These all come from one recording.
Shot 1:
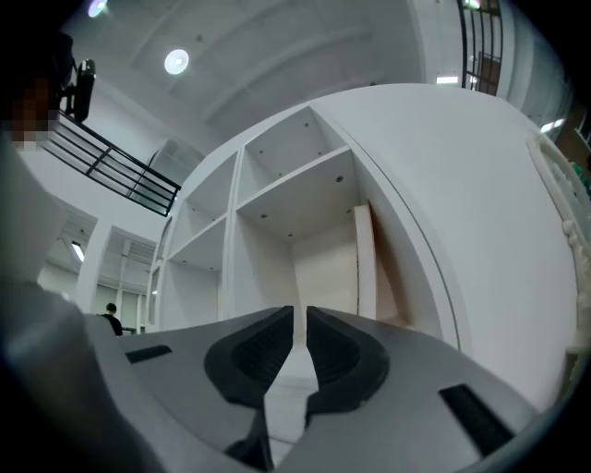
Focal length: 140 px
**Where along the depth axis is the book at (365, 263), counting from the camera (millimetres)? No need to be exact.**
213 millimeters or so.

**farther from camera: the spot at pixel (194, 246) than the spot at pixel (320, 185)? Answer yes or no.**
Yes.

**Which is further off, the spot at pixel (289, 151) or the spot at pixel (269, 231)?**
The spot at pixel (289, 151) is the farther one.

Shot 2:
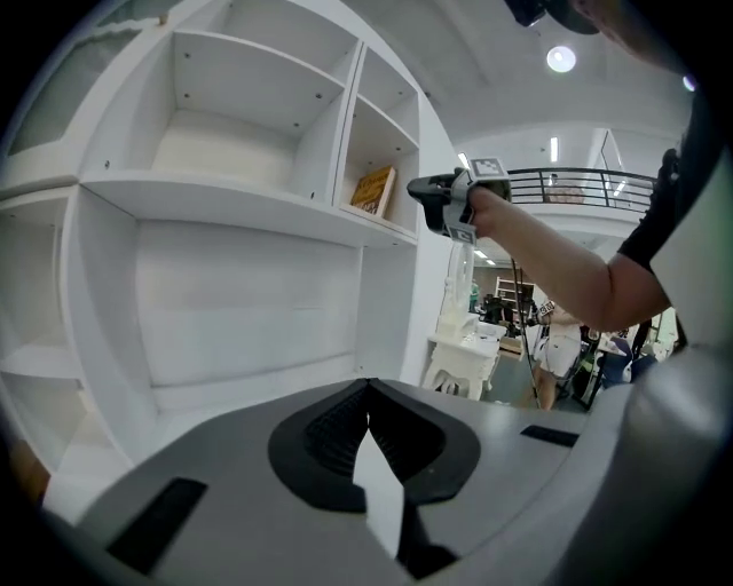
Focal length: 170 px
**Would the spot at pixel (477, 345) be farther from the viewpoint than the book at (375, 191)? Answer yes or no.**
Yes.

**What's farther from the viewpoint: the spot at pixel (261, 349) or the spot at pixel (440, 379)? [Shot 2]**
It would be the spot at pixel (440, 379).

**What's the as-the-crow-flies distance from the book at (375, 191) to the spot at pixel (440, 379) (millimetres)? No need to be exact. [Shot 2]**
Straight line: 1409 millimeters.

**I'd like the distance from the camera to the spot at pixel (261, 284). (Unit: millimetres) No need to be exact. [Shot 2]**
That's 445 millimeters.

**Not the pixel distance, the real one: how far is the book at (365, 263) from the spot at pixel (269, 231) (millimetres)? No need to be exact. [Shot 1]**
Roughly 265 millimeters.

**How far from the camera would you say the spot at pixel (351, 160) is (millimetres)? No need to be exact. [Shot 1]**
Approximately 226 millimeters.

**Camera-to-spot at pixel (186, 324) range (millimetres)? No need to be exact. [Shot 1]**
The spot at pixel (186, 324) sits about 395 millimeters away.

